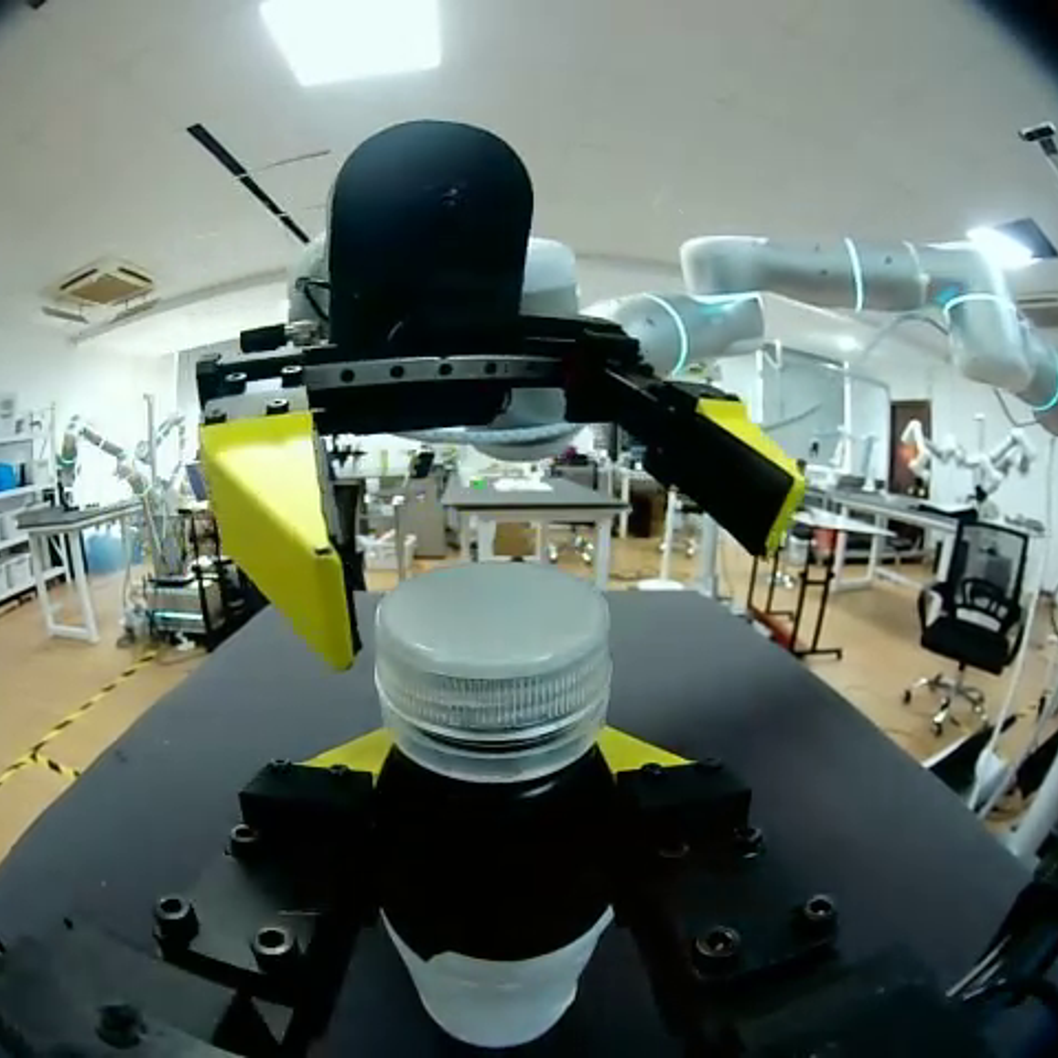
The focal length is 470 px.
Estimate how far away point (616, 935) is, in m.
0.156
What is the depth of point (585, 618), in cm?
8.2
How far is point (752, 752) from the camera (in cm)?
31.6
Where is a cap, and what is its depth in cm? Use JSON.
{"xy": [492, 649], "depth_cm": 7.4}
